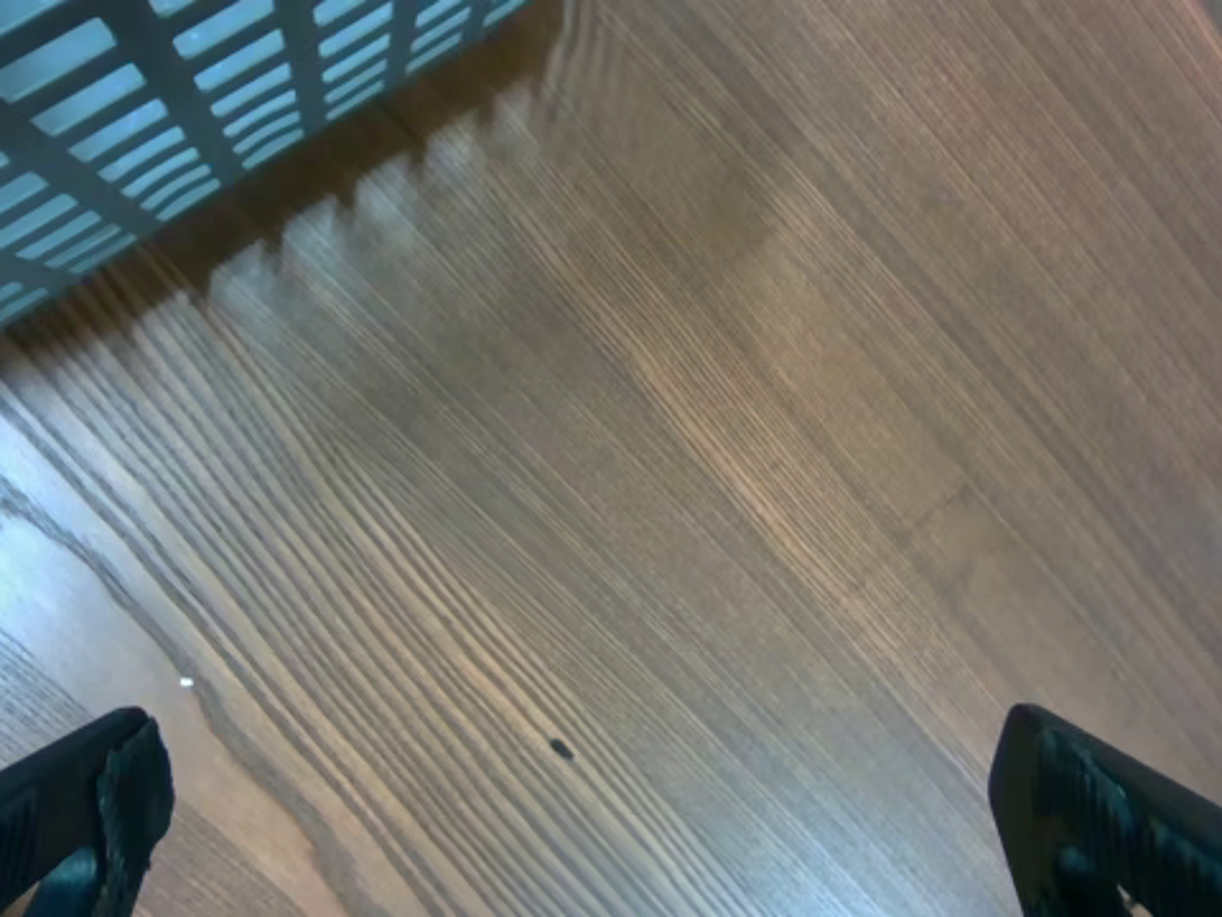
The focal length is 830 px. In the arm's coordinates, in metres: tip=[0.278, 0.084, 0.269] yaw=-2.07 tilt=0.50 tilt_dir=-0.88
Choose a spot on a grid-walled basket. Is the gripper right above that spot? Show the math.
Grid-walled basket: pixel (1, 131)
Going straight down, the gripper lands at: (453, 537)
Gap right in the image ≈ -0.108 m
Gap up in the image ≈ 0.105 m
Image right, in the arm's axes = (cos(yaw), sin(yaw)) = (cos(-2.07), sin(-2.07)) = (-0.479, -0.878)
Image up, in the arm's axes = (-sin(yaw), cos(yaw)) = (0.878, -0.479)
Move = gap right · image right + gap up · image up = -0.108 · (-0.479, -0.878) + 0.105 · (0.878, -0.479) = (0.144, 0.045) m
Target = tip + move = (0.278, 0.084) + (0.144, 0.045) = (0.422, 0.129) m
Distance to move = √(0.144² + 0.045²) = 0.151 m
Lined up (within 0.02 m)? 0.151 ≥ 0.02, so no
